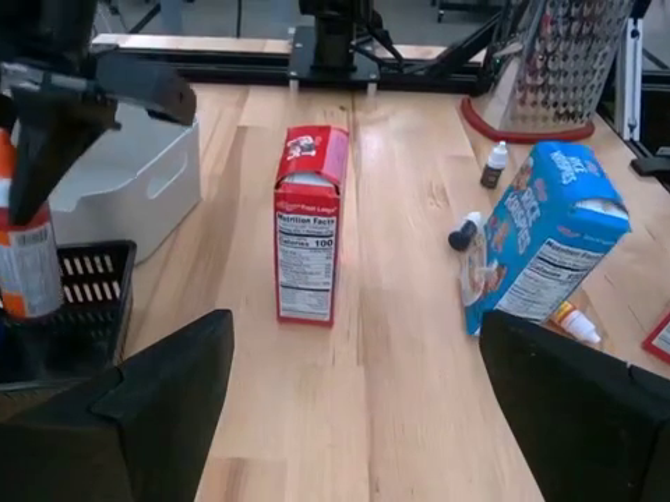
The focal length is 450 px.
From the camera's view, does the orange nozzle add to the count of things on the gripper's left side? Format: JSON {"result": "yes"}
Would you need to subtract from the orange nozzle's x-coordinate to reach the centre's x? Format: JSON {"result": "no"}
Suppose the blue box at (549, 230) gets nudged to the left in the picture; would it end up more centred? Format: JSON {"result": "yes"}
